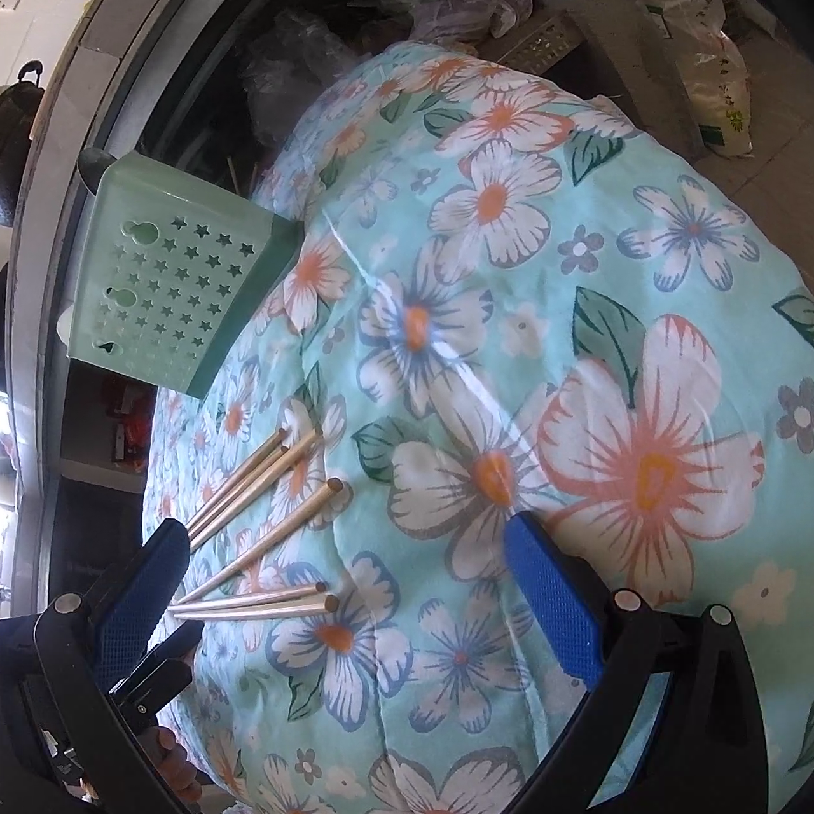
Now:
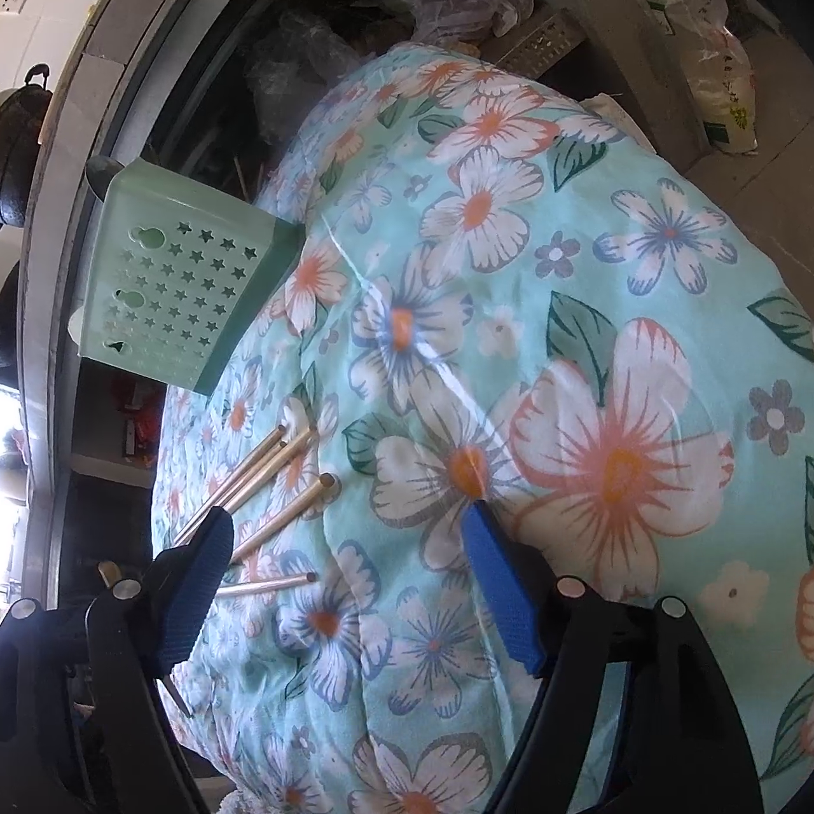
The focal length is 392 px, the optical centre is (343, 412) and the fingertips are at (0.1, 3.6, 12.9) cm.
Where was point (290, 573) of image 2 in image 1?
[297, 584]
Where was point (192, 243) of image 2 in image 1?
[187, 239]
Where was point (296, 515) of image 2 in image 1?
[301, 523]
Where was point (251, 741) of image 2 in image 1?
[252, 760]
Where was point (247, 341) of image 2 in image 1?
[243, 341]
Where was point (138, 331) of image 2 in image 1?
[129, 331]
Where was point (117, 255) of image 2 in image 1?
[109, 251]
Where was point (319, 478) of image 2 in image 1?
[326, 484]
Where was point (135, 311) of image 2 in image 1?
[126, 310]
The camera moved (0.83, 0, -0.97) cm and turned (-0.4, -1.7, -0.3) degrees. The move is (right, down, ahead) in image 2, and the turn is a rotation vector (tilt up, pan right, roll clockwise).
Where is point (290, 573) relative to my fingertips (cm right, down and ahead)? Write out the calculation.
In image 1: (297, 584)
Lens distortion: small
With the camera's turn undone = (297, 584) rotated by (0.4, 1.7, 0.3) degrees = (308, 580)
Parallax in x = 308 - 290 = 18 px
Pixels from centre = 308 - 343 = -35 px
Depth = (focal length * move right - pixels from centre * move ahead) / parallax = (392 * 0.83 - (-35) * (-0.97)) / 18 = (325.36 - 33.95) / 18 = 291.41 / 18 = 16.2 cm
Right of the camera ~ -2.4 cm
Down from the camera ~ 7.1 cm
Offset = (right, down, depth) - fingertips = (-2.4, 7.1, 16.2) - (0.1, 3.6, 12.9) = (-2.5, 3.5, 3.3) cm
Between the fingers? no
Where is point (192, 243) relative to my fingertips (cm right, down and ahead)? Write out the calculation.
In image 1: (187, 239)
Lens distortion: too large to triangulate
Estimated depth ~ 23.6 cm
Right of the camera ~ -10.4 cm
Down from the camera ~ -11.5 cm
Offset = (right, down, depth) - fingertips = (-10.4, -11.5, 23.6) - (0.1, 3.6, 12.9) = (-10.5, -15.1, 10.7) cm
Between the fingers? no
